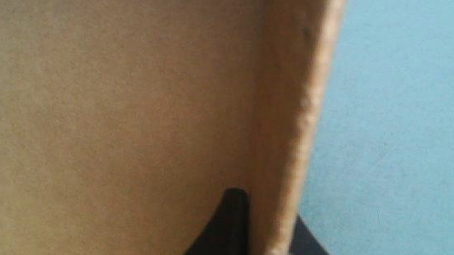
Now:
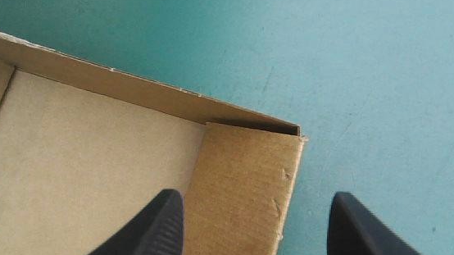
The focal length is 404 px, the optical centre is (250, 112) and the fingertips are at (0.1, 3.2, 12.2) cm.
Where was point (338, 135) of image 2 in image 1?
[367, 166]
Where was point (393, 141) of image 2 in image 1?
[429, 181]
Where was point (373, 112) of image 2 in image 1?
[411, 145]
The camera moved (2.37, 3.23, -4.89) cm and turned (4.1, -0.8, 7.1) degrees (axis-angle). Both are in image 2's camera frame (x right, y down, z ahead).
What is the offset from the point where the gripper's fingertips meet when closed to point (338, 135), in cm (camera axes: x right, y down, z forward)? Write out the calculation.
Same point in image 1: (367, 166)
Lens distortion: small
Corrected for the turn = (367, 166) rotated by (-4.1, 0.8, -7.1) degrees = (382, 180)
Parallax in y = 180 - 135 = 45 px
Pixels from centre = 180 - 112 = 68 px
Depth = (focal length * move down - pixels from centre * move ahead) / parallax = (404 * 3.23 - 68 * (-4.89)) / 45 = (1304.92 - (-332.52)) / 45 = 1637.44 / 45 = 36.4 cm
Right of the camera = (x - centre x) * depth / focal length = (338 - 250) * 36.4 / 404 = 7.9 cm
Down from the camera = (y - centre y) * depth / focal length = (135 - 112) * 36.4 / 404 = 2.1 cm
Offset = (right, down, depth) - fingertips = (7.9, 2.1, 36.4) - (0.1, 3.2, 12.2) = (7.8, -1.1, 24.2) cm
Between the fingers? no
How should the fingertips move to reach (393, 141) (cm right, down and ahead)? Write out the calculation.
Same point in image 1: (429, 181)
Lens distortion: small
Corrected for the turn = (429, 181) rotated by (-4.1, 0.8, -7.1) degrees = (447, 188)
Parallax in x = 447 - 393 = 54 px
Pixels from centre = 447 - 250 = 197 px
Depth = (focal length * move right - pixels from centre * move ahead) / parallax = (404 * 2.37 - 197 * (-4.89)) / 54 = (957.48 - (-963.33)) / 54 = 1920.81 / 54 = 35.6 cm
Right of the camera = (x - centre x) * depth / focal length = (393 - 250) * 35.6 / 404 = 12.6 cm
Down from the camera = (y - centre y) * depth / focal length = (141 - 112) * 35.6 / 404 = 2.6 cm
Offset = (right, down, depth) - fingertips = (12.6, 2.6, 35.6) - (0.1, 3.2, 12.2) = (12.5, -0.6, 23.4) cm
Between the fingers? no
